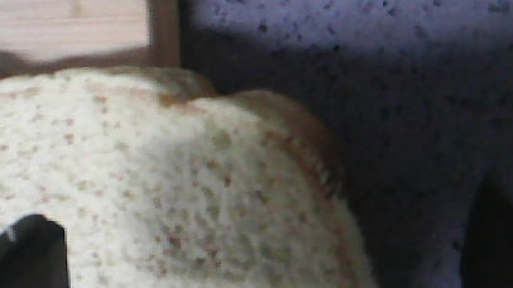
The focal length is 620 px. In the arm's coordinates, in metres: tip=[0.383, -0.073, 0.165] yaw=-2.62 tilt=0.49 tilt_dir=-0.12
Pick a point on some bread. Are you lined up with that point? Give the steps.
Bread: at (223, 286)
Going straight down, the gripper lands at: (305, 221)
Error right in the picture ≈ -0.021 m
Error up in the picture ≈ -0.017 m
Picture right, in the arm's axes = (cos(yaw), sin(yaw)) = (cos(-2.62), sin(-2.62)) = (-0.867, -0.498)
Picture up, in the arm's axes = (-sin(yaw), cos(yaw)) = (0.498, -0.867)
Move = error right × picture right + error up × picture up = -0.021 × (-0.867, -0.498) + (-0.017) × (0.498, -0.867) = (0.010, 0.025) m
Goal = tip + move = (0.383, -0.073) + (0.010, 0.025) = (0.393, -0.048) m
Length of the move = √(0.010² + 0.025²) = 0.027 m
Lined up (within 0.02 m)? 0.027 ≥ 0.02, so no
